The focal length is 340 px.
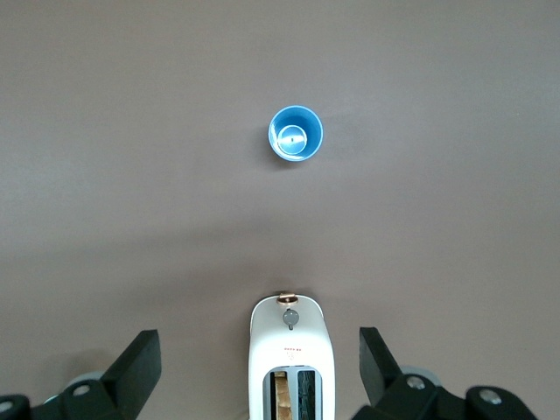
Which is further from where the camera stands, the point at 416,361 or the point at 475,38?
the point at 416,361

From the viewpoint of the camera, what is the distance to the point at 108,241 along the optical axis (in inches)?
24.90

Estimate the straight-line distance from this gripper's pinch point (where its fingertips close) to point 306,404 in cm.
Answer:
46.5

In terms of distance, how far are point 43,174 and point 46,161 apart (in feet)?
0.08

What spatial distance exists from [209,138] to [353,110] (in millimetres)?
265

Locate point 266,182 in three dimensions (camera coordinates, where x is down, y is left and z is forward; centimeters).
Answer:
(-5.3, 2.9, 62.4)

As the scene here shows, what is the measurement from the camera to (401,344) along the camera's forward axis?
663mm

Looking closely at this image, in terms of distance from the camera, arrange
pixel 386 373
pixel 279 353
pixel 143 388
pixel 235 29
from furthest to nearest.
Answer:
pixel 235 29 > pixel 279 353 > pixel 143 388 > pixel 386 373

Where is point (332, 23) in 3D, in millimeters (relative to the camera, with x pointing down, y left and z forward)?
(-332, -88, 592)

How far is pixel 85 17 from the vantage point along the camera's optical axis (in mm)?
587

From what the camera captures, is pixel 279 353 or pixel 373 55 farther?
pixel 373 55

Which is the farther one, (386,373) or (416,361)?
(416,361)

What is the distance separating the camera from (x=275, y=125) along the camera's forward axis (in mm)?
548

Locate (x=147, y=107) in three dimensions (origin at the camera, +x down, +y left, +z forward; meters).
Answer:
(-0.187, 0.242, 0.605)

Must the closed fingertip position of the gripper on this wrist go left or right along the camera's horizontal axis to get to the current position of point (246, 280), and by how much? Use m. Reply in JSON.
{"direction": "left", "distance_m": 0.057}

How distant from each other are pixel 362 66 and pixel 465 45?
0.19 meters

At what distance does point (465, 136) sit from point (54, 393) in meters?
0.94

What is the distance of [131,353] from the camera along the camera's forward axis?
12.7 cm

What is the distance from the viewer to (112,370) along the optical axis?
0.12m

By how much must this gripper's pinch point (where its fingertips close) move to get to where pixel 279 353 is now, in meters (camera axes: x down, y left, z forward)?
(0.156, -0.007, 0.347)

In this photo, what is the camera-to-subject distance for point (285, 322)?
1.755ft

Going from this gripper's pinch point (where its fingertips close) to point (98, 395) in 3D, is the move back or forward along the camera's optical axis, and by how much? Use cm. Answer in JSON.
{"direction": "back", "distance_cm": 6.1}

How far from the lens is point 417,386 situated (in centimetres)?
10.2

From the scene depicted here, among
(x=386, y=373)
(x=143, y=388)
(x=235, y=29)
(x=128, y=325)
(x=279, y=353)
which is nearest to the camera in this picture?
(x=386, y=373)

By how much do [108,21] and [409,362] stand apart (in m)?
0.85

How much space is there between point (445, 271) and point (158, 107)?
2.024ft

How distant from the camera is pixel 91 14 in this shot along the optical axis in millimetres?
586
